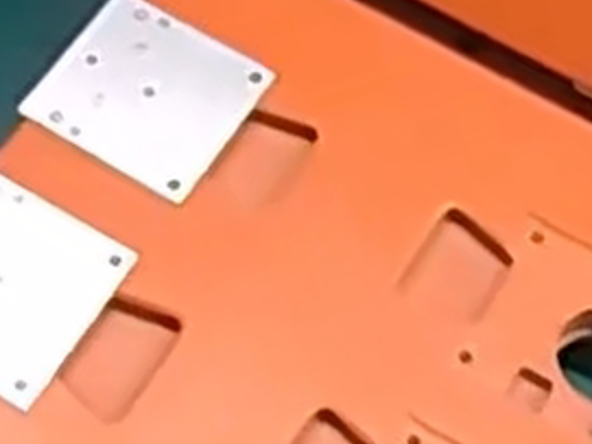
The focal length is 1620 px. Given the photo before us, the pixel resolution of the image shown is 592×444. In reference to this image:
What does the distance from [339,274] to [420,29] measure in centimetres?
6.9

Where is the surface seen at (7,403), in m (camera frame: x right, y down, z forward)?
(-0.063, 0.040, 0.365)

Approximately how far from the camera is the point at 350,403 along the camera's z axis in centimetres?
37.0

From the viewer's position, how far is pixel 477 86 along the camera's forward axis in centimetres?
40.6

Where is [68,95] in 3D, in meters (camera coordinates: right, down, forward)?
(-0.055, -0.031, 0.398)

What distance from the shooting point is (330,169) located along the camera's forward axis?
39.9 centimetres

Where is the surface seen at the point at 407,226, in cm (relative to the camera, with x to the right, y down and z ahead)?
(2.7, 0.1, 39.1)

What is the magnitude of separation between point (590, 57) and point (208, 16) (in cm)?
9.8

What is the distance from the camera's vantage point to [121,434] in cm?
36.3

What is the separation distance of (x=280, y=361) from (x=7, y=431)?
6.2 cm

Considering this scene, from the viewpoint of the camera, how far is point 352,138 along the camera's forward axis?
40.2 cm

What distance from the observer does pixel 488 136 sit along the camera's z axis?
0.40 metres

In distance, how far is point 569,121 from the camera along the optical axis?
0.40m

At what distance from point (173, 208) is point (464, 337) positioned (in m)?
0.07

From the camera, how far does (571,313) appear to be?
383 millimetres

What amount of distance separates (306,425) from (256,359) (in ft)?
0.06

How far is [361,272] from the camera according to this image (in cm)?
38.6
